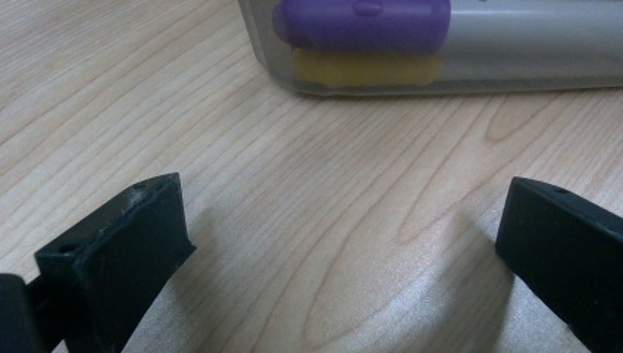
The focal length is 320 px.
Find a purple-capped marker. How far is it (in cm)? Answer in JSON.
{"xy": [385, 25], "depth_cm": 8.7}
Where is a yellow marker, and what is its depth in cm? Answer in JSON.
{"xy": [338, 69], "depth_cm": 10.5}
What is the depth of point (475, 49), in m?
0.099
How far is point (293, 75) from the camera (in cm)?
11.3
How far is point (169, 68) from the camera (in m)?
0.125
